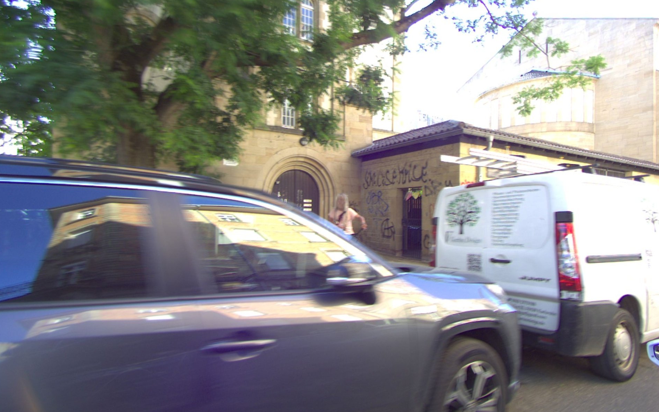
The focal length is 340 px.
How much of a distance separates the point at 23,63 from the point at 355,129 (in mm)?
10368

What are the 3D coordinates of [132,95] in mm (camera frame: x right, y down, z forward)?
(-2512, -1355, 4376)

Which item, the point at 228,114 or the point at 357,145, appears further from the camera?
the point at 357,145

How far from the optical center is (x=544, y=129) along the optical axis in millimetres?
23327

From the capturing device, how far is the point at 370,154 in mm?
11981

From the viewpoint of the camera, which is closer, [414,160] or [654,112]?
[414,160]

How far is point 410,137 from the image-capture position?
9721 mm

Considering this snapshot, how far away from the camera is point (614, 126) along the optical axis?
22500 millimetres

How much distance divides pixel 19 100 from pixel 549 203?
4701mm

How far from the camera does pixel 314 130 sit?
699 centimetres

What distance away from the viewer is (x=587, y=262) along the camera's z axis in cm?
300

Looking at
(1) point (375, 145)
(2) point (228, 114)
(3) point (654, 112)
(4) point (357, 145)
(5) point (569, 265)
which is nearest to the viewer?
(5) point (569, 265)

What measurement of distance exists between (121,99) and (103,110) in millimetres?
236

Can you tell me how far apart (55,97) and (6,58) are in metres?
0.38

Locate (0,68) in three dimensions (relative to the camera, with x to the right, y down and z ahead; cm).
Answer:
(-279, -112, 293)

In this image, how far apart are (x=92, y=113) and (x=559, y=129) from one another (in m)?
27.0

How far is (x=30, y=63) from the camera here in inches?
111

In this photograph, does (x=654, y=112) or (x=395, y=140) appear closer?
(x=395, y=140)

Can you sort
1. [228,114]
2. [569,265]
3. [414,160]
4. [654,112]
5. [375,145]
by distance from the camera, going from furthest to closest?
[654,112]
[375,145]
[414,160]
[228,114]
[569,265]

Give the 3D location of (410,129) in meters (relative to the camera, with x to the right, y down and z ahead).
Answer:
(2.57, -2.33, 10.84)

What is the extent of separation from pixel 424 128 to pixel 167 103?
647 centimetres

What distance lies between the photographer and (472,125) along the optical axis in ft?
27.9

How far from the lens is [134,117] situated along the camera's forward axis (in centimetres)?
436
